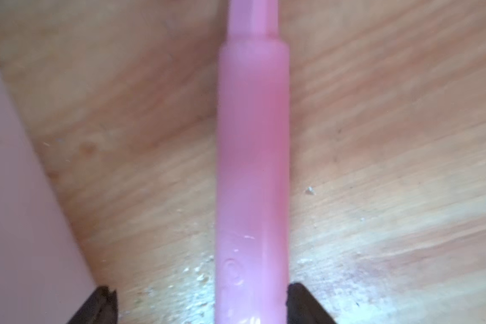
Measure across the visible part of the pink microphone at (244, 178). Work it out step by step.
Actual size ≈ 3.0 cm
Opposite edges: (217, 178), (288, 180)
Size in pixels = √((288 − 217)² + (180 − 178)²) = 71 px
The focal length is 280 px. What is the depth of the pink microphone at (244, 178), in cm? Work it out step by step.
Distance from the camera = focal length × actual size / size in pixels = 280 × 3.0 / 71 = 11.8 cm
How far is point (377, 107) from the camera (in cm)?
13.3
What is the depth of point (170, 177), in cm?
15.7
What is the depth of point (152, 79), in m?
0.156
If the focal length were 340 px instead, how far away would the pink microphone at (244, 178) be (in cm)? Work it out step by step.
Distance from the camera = focal length × actual size / size in pixels = 340 × 3.0 / 71 = 14.4 cm
